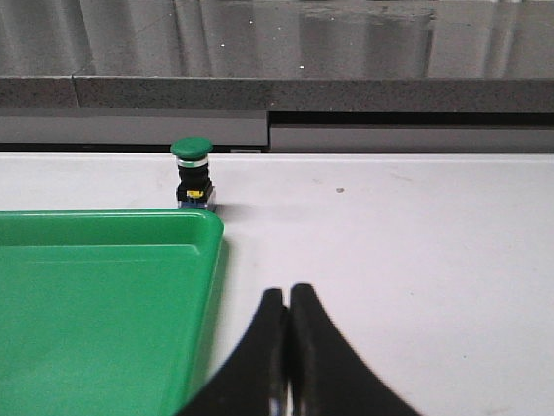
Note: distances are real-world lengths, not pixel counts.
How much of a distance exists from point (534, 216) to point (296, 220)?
0.235m

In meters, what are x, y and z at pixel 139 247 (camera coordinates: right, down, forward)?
(-0.122, 0.035, 0.435)

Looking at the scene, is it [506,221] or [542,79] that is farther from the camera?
[542,79]

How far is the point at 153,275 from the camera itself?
0.400 metres

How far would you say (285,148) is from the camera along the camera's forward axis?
2.024 feet

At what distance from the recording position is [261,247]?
0.436 meters

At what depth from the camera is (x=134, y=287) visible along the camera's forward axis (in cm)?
38.8

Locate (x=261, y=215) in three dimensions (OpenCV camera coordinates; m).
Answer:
(-0.015, 0.008, 0.481)

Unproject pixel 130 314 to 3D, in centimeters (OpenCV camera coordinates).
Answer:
(-10.8, 7.8, 36.3)

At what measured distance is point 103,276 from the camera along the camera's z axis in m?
0.400

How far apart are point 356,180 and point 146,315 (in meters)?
0.282

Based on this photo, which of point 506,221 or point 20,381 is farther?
point 506,221

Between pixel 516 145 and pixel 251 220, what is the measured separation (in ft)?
1.168

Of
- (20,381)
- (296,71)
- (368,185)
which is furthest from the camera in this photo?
(296,71)

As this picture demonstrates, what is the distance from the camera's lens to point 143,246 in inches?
17.20

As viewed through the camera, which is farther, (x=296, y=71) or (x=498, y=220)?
(x=296, y=71)

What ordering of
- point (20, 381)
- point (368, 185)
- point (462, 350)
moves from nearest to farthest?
point (20, 381) < point (462, 350) < point (368, 185)

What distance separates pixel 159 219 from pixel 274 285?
12.2 centimetres

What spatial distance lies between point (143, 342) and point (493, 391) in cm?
22.9

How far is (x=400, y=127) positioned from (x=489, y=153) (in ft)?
0.382

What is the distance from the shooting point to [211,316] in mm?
357

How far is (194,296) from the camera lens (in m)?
0.343

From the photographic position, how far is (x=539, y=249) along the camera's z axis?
0.430 m
